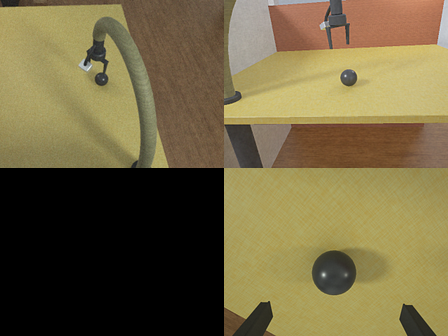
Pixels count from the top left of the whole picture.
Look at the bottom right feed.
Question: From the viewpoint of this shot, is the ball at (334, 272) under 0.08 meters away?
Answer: no

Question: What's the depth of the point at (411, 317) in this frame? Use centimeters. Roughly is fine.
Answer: 8 centimeters

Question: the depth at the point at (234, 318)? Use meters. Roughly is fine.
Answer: 1.40 meters

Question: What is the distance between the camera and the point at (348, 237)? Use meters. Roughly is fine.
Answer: 0.25 meters

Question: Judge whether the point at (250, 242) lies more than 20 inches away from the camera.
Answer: no

